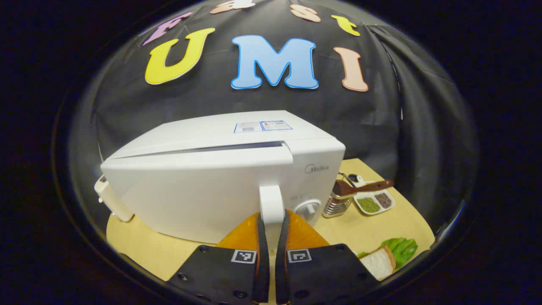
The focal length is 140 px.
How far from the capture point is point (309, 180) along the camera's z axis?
16.4cm

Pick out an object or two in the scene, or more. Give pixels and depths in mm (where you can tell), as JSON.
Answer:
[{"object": "lettuce leaf", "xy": [402, 248]}, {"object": "dial", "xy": [308, 208], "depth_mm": 182}, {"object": "wooden table", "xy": [135, 237]}]

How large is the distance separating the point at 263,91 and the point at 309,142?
406 millimetres

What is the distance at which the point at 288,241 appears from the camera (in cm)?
8.4

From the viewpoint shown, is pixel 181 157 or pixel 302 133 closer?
pixel 181 157

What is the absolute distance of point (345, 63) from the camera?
1.374 feet

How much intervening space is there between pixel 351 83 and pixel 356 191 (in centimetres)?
55.5

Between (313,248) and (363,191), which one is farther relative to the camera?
(363,191)

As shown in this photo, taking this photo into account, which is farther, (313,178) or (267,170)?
(313,178)

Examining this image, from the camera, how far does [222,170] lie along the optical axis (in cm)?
12.9

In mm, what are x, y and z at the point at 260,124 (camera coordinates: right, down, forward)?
(-19, -60, 226)

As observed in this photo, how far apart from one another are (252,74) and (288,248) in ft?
1.82

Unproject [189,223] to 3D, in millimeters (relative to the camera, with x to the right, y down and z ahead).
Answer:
(-139, 131, 171)

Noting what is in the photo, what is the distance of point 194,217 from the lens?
0.16 m

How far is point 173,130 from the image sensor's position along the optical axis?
215mm

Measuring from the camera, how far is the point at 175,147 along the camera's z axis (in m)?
0.14

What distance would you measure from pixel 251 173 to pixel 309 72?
534 millimetres

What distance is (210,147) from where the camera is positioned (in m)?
0.14
